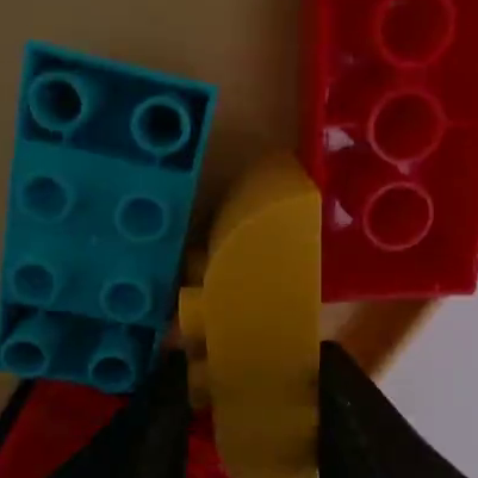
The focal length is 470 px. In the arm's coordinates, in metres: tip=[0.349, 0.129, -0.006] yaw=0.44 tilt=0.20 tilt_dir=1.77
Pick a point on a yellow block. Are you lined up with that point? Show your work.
Yellow block: pixel (267, 315)
Where the gripper would land: (255, 370)
Offset right in the picture ≈ 0.002 m
Offset up in the picture ≈ 0.018 m
Picture right, in the arm's axes = (cos(yaw), sin(yaw)) = (cos(0.44), sin(0.44)) = (0.905, 0.426)
Picture up, in the arm's axes = (-sin(yaw), cos(yaw)) = (-0.426, 0.905)
Move = offset right × picture right + offset up × picture up = 0.002 × (0.905, 0.426) + 0.018 × (-0.426, 0.905) = (-0.006, 0.017) m
New position = tip + move = (0.349, 0.129) + (-0.006, 0.017) = (0.343, 0.146) m
Distance to move = √((-0.006)² + 0.017²) = 0.018 m
Lined up (within 0.02 m)? 0.018 < 0.02, so yes
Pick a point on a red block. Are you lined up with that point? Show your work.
Red block: pixel (410, 113)
Where the gripper would land: (255, 370)
Offset right in the picture ≈ 0.027 m
Offset up in the picture ≈ 0.051 m
Picture right, in the arm's axes = (cos(yaw), sin(yaw)) = (cos(0.44), sin(0.44)) = (0.905, 0.426)
Picture up, in the arm's axes = (-sin(yaw), cos(yaw)) = (-0.426, 0.905)
Move = offset right × picture right + offset up × picture up = 0.027 × (0.905, 0.426) + 0.051 × (-0.426, 0.905) = (0.003, 0.058) m
New position = tip + move = (0.349, 0.129) + (0.003, 0.058) = (0.352, 0.187) m
Distance to move = √(0.003² + 0.058²) = 0.058 m
Lined up (within 0.02 m)? 0.058 ≥ 0.02, so no
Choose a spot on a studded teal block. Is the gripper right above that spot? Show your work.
Studded teal block: pixel (100, 209)
Where the gripper would land: (255, 370)
Offset right in the picture ≈ -0.027 m
Offset up in the picture ≈ 0.035 m
Picture right, in the arm's axes = (cos(yaw), sin(yaw)) = (cos(0.44), sin(0.44)) = (0.905, 0.426)
Picture up, in the arm's axes = (-sin(yaw), cos(yaw)) = (-0.426, 0.905)
Move = offset right × picture right + offset up × picture up = -0.027 × (0.905, 0.426) + 0.035 × (-0.426, 0.905) = (-0.039, 0.020) m
New position = tip + move = (0.349, 0.129) + (-0.039, 0.020) = (0.310, 0.149) m
Distance to move = √((-0.039)² + 0.020²) = 0.044 m
Lined up (within 0.02 m)? 0.044 ≥ 0.02, so no
